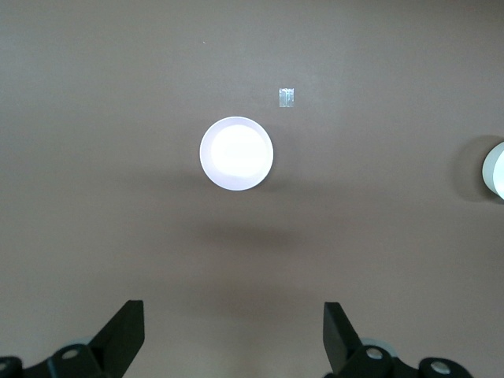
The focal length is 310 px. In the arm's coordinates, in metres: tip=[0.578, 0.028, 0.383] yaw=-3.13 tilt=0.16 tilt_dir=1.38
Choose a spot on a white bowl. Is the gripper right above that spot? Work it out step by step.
White bowl: at (235, 153)
Spot straight below the gripper: (255, 173)
Error right in the image ≈ -0.036 m
Error up in the image ≈ 0.035 m
Image right, in the arm's axes = (cos(yaw), sin(yaw)) = (cos(-3.13), sin(-3.13)) = (-1.000, -0.012)
Image up, in the arm's axes = (-sin(yaw), cos(yaw)) = (0.012, -1.000)
Move = error right × image right + error up × image up = -0.036 × (-1.000, -0.012) + 0.035 × (0.012, -1.000) = (0.036, -0.035) m
Goal = tip + move = (0.578, 0.028) + (0.036, -0.035) = (0.614, -0.007) m
Distance to move = √(0.036² + (-0.035)²) = 0.050 m
Lined up (within 0.02 m)? 0.050 ≥ 0.02, so no
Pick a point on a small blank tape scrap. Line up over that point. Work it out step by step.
Small blank tape scrap: at (287, 98)
Spot straight below the gripper: (255, 173)
Error right in the image ≈ 0.056 m
Error up in the image ≈ 0.128 m
Image right, in the arm's axes = (cos(yaw), sin(yaw)) = (cos(-3.13), sin(-3.13)) = (-1.000, -0.012)
Image up, in the arm's axes = (-sin(yaw), cos(yaw)) = (0.012, -1.000)
Move = error right × image right + error up × image up = 0.056 × (-1.000, -0.012) + 0.128 × (0.012, -1.000) = (-0.054, -0.129) m
Goal = tip + move = (0.578, 0.028) + (-0.054, -0.129) = (0.524, -0.101) m
Distance to move = √((-0.054)² + (-0.129)²) = 0.140 m
Lined up before moving (within 0.02 m)? 0.140 ≥ 0.02, so no
